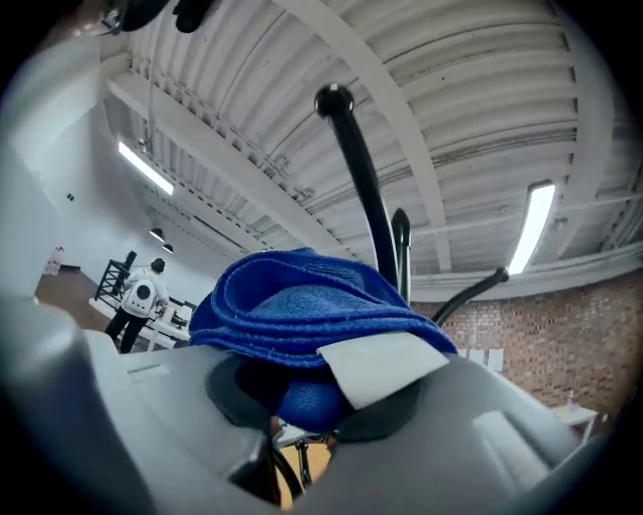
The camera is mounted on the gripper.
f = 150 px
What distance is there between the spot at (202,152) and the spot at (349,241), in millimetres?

approx. 2092 millimetres

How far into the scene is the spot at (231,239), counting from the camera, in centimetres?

approx. 291.7 centimetres

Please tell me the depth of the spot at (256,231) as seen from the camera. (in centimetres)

approx. 283.2 centimetres

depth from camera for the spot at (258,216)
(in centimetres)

approx. 234.6 centimetres

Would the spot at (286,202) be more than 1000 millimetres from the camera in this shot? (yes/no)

yes

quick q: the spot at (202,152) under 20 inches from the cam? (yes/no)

no

